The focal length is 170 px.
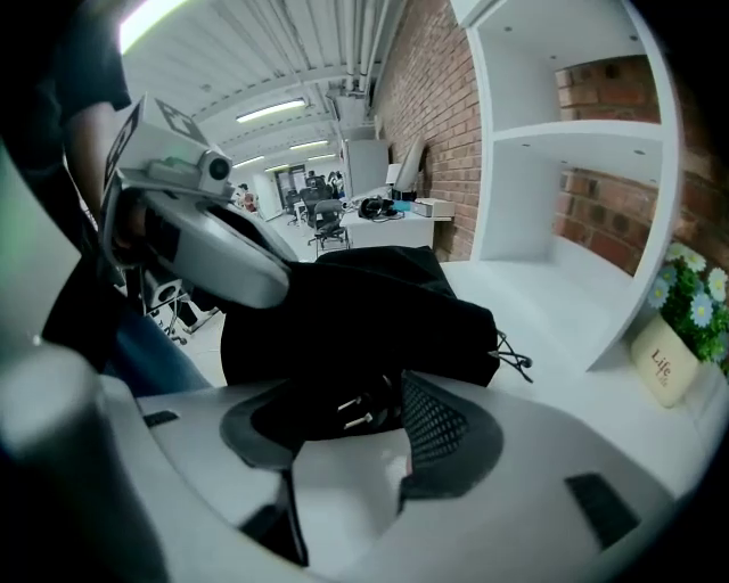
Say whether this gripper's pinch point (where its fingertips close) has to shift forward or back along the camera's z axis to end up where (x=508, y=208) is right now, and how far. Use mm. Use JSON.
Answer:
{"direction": "forward", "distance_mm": 152}

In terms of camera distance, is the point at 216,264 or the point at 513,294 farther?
the point at 513,294

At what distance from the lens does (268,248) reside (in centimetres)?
9.6

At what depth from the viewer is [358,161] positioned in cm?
179.9

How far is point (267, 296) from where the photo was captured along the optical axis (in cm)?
7.4

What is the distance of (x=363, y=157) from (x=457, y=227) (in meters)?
1.613

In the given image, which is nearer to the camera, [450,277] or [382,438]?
[382,438]

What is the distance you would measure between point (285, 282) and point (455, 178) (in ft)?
3.452

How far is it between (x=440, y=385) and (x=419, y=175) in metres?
1.540

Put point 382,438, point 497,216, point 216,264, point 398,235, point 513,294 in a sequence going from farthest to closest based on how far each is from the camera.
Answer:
point 398,235, point 497,216, point 513,294, point 382,438, point 216,264

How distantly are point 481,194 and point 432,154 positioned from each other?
100.3 cm

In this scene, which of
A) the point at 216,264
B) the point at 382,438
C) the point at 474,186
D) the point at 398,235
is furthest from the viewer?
the point at 398,235

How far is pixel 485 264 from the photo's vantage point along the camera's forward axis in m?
0.306

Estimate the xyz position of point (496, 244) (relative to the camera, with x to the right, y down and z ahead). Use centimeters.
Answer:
(27.6, -8.6, 29.7)

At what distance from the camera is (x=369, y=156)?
178.3cm

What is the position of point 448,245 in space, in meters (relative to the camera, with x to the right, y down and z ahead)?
(0.526, -0.249, 0.973)

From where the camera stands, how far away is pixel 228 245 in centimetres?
6.6

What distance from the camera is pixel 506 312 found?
0.202 m

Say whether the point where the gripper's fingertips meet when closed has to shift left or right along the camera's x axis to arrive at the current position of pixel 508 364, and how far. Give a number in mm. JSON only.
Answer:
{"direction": "right", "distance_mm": 164}

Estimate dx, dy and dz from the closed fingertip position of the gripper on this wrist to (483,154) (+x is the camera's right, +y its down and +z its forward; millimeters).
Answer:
(229, -295, 123)

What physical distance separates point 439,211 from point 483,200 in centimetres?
64.3

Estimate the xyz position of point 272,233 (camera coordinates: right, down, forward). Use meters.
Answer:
(-0.065, -0.038, 0.114)

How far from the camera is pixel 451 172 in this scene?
790mm

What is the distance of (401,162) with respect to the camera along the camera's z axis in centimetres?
155.2

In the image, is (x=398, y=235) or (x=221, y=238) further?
(x=398, y=235)

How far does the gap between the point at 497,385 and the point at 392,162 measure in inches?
94.44

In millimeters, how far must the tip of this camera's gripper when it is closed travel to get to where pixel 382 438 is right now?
76
